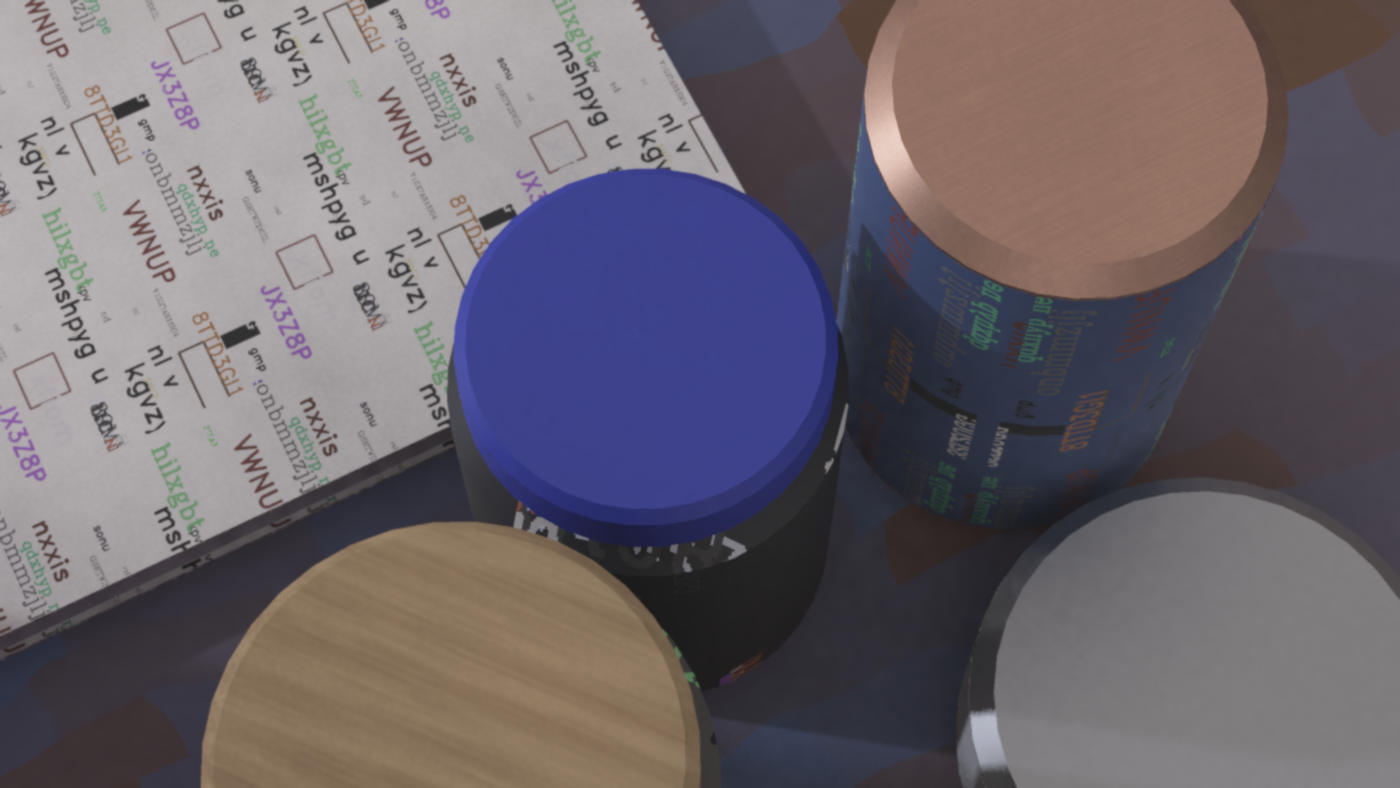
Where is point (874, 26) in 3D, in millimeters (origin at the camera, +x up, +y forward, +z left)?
(76, 563, -36)

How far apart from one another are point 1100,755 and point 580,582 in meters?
0.14

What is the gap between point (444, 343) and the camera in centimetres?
52.5

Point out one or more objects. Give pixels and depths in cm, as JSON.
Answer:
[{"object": "can", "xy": [1045, 239], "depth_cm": 41.3}]

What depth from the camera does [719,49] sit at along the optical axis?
1.841 feet

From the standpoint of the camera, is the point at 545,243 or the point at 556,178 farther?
the point at 556,178

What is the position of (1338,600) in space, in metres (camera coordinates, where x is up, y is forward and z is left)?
(-0.037, 0.483, -0.113)

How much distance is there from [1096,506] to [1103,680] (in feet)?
0.11

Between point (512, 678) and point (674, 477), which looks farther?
point (674, 477)

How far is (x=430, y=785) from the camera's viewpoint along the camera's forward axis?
36.5 centimetres

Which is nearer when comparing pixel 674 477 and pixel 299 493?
pixel 674 477

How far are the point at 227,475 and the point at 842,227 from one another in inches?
5.17

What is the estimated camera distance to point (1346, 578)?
1.589 ft

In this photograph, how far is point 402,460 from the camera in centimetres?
52.7

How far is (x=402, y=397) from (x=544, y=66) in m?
0.07

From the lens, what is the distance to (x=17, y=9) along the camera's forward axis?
1.807 ft

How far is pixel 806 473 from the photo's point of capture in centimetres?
43.8

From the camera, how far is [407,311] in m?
0.53
